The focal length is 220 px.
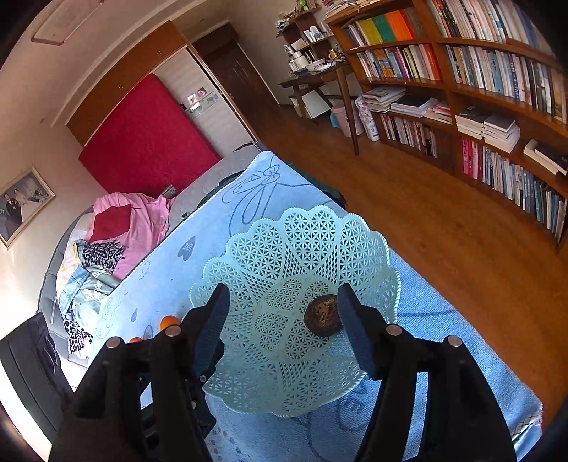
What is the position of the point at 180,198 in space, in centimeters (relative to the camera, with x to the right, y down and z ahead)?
(-105.8, -35.9, 208.9)

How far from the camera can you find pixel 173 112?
7.718ft

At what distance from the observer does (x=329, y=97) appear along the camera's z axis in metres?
2.256

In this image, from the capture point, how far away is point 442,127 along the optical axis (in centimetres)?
86.5

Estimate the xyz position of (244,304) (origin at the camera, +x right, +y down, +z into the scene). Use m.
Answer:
(-0.045, 0.086, 0.251)

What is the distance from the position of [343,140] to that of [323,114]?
924 mm

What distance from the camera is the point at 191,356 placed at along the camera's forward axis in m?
0.063

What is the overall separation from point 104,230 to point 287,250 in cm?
193.4

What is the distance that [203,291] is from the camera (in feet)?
0.792

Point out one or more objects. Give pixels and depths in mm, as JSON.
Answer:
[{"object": "wooden floor", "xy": [426, 227], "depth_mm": 927}, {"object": "dark fruit", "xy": [322, 315], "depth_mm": 180}, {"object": "basket", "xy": [284, 245], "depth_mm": 267}]

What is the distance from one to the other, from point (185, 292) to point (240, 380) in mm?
242

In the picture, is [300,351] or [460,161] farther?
[460,161]

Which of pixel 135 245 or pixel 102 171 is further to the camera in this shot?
pixel 102 171

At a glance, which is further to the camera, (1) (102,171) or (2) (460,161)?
(1) (102,171)

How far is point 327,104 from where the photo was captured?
242.5 cm

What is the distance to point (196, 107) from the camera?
271.4 cm

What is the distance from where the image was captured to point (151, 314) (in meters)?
0.373

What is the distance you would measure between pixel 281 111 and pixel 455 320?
4.862m
